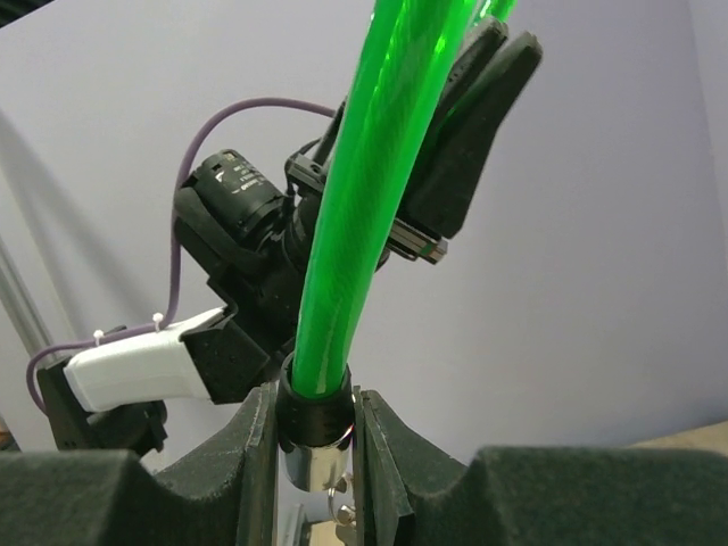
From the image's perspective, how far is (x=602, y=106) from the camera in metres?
0.689

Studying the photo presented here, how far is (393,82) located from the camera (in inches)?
2.66

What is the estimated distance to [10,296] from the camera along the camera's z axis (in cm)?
72.4

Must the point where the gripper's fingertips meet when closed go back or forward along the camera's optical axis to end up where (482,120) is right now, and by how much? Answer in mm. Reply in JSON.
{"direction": "forward", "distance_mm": 33}

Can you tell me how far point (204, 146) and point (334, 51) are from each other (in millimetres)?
236

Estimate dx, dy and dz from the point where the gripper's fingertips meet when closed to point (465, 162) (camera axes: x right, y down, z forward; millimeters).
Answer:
(51, -79, 44)

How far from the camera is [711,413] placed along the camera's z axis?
804 millimetres

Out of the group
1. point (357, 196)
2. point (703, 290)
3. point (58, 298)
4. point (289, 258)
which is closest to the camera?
point (357, 196)

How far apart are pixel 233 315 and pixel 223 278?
2.6 centimetres

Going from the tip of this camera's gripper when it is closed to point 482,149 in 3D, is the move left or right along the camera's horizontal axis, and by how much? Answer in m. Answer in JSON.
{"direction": "right", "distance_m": 0.057}

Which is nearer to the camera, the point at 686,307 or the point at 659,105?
the point at 659,105

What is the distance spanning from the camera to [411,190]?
0.204 meters

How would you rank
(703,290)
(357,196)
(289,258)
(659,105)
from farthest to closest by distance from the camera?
(703,290) → (659,105) → (289,258) → (357,196)

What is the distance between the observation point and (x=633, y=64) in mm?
673

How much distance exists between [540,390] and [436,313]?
211mm

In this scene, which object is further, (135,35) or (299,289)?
(135,35)

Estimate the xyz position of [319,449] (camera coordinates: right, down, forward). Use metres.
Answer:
(-0.011, 0.042, 0.116)

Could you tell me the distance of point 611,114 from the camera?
0.691 m

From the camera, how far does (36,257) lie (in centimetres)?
80.0

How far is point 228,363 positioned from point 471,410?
581 mm

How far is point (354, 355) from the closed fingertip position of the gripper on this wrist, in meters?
0.658

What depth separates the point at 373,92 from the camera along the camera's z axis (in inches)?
2.73

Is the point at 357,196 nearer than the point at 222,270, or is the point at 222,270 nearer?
the point at 357,196

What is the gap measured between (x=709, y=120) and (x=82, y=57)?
2.902ft

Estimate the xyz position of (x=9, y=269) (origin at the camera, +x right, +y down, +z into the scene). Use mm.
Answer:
(-554, -6, 725)

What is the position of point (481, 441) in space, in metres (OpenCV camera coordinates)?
(0.192, 0.279, 0.828)

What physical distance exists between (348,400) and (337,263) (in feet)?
0.156
